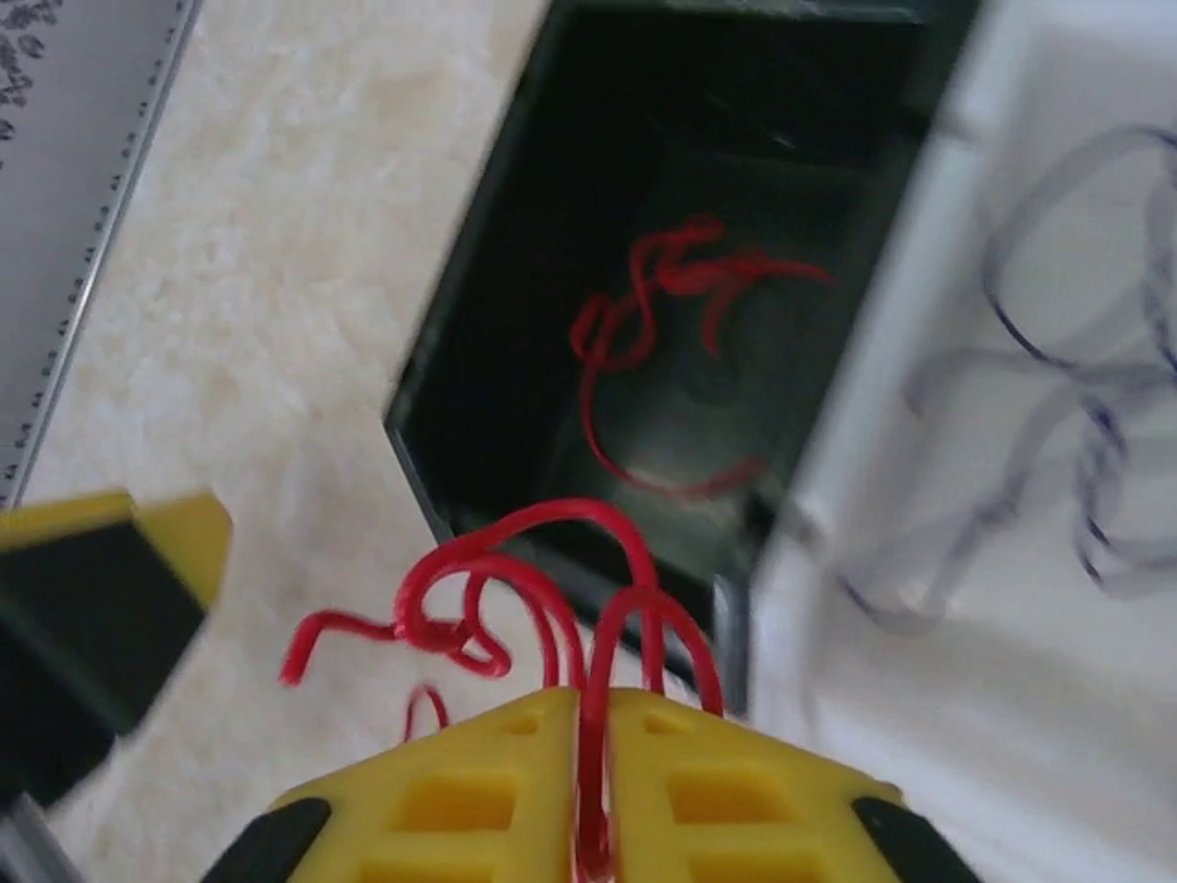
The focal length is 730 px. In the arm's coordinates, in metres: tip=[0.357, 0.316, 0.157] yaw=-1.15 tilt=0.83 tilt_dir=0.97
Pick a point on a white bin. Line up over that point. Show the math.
White bin: pixel (1032, 738)
Going straight down, the gripper lands at: (775, 675)
Error right in the image ≈ 0.050 m
Error up in the image ≈ -0.019 m
Image right, in the arm's axes = (cos(yaw), sin(yaw)) = (cos(-1.15), sin(-1.15)) = (0.408, -0.913)
Image up, in the arm's axes = (-sin(yaw), cos(yaw)) = (0.913, 0.408)
Move = error right × image right + error up × image up = 0.050 × (0.408, -0.913) + (-0.019) × (0.913, 0.408) = (0.003, -0.053) m
Target = tip + move = (0.357, 0.316) + (0.003, -0.053) = (0.360, 0.263) m
Length of the move = √(0.003² + (-0.053)²) = 0.053 m
Lined up before moving (within 0.02 m)? 0.053 ≥ 0.02, so no
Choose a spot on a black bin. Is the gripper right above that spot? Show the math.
Black bin: pixel (480, 348)
Going straight down, the gripper lands at: (775, 675)
Error right in the image ≈ -0.086 m
Error up in the image ≈ 0.095 m
Image right, in the arm's axes = (cos(yaw), sin(yaw)) = (cos(-1.15), sin(-1.15)) = (0.408, -0.913)
Image up, in the arm's axes = (-sin(yaw), cos(yaw)) = (0.913, 0.408)
Move = error right × image right + error up × image up = -0.086 × (0.408, -0.913) + 0.095 × (0.913, 0.408) = (0.052, 0.117) m
Target = tip + move = (0.357, 0.316) + (0.052, 0.117) = (0.409, 0.433) m
Length of the move = √(0.052² + 0.117²) = 0.128 m
Lined up (within 0.02 m)? 0.128 ≥ 0.02, so no
